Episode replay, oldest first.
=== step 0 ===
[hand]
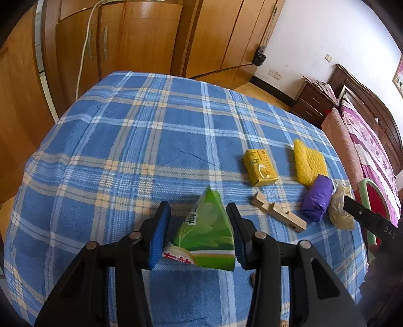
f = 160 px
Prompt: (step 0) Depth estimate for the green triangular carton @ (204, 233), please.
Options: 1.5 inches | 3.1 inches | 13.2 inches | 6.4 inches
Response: 3.1 inches

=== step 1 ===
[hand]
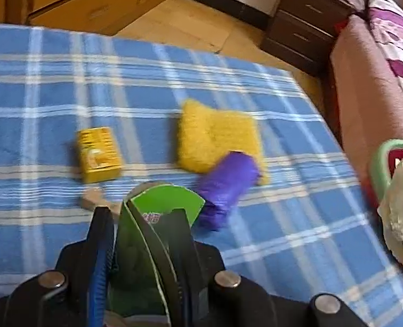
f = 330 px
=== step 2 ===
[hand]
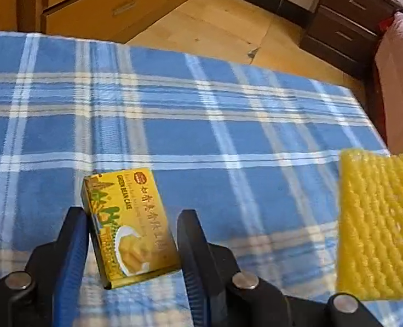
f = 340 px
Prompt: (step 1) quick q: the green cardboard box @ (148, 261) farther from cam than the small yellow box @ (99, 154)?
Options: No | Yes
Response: No

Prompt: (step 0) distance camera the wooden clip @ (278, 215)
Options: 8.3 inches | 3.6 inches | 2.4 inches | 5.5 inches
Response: 5.5 inches

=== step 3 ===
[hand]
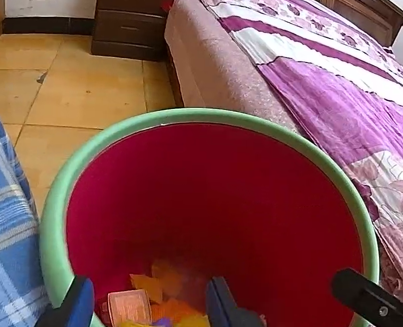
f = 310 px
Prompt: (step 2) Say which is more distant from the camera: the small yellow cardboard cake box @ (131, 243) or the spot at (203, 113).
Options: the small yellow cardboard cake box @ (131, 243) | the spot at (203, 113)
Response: the spot at (203, 113)

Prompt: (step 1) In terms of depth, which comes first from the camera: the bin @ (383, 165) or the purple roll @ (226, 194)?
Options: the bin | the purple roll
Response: the purple roll

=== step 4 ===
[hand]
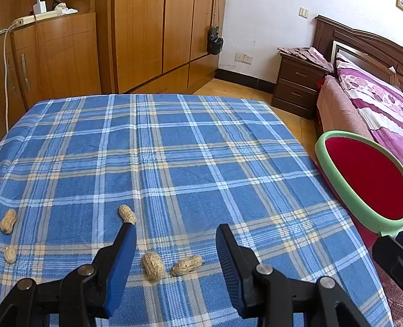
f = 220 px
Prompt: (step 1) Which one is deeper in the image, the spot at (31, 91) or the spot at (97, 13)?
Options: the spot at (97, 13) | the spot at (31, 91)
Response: the spot at (97, 13)

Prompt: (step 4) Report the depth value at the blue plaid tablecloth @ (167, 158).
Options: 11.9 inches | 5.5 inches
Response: 11.9 inches

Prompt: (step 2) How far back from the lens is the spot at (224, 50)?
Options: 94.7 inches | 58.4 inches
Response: 58.4 inches

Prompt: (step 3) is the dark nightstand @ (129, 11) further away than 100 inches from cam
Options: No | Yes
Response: No

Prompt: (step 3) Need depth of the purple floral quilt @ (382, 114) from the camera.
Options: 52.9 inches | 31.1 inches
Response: 31.1 inches

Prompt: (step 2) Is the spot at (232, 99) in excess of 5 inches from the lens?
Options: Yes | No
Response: Yes

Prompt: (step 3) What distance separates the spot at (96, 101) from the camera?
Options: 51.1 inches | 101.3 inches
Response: 51.1 inches

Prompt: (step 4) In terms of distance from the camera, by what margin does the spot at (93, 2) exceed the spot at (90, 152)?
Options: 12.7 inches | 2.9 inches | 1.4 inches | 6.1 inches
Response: 12.7 inches

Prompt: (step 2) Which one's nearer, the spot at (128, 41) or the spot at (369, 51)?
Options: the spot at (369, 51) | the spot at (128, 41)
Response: the spot at (128, 41)

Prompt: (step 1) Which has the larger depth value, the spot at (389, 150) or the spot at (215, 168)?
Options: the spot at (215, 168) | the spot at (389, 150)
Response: the spot at (389, 150)

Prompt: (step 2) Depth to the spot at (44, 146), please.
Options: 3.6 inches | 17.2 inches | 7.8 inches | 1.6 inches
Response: 7.8 inches

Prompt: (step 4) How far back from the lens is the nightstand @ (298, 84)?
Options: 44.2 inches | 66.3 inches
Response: 66.3 inches

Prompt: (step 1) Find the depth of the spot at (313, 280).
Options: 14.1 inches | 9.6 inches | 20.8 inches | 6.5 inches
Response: 9.6 inches

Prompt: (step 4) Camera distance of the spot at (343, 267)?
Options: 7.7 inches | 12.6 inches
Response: 7.7 inches

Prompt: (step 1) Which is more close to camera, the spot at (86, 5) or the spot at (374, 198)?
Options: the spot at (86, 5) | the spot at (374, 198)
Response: the spot at (374, 198)

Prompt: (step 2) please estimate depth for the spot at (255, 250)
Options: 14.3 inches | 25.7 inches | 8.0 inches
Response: 8.0 inches

